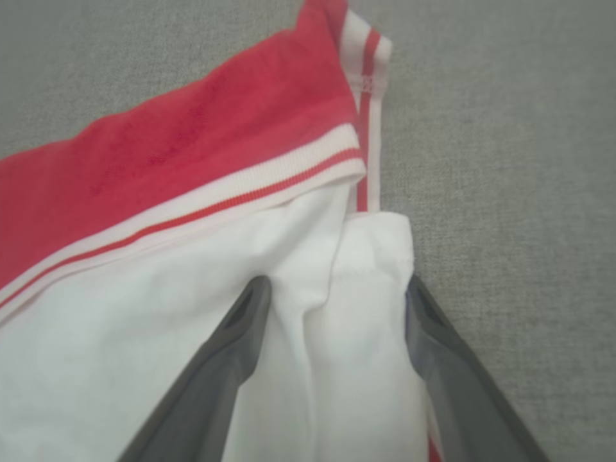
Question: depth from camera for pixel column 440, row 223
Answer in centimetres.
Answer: 9.5 cm.

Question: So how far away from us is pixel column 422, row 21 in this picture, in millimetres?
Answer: 119 mm.

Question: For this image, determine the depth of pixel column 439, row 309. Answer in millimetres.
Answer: 81 mm.

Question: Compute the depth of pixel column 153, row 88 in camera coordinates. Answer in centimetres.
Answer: 14.5 cm.

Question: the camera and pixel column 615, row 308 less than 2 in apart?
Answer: No.

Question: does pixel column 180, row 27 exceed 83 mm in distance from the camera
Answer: Yes.

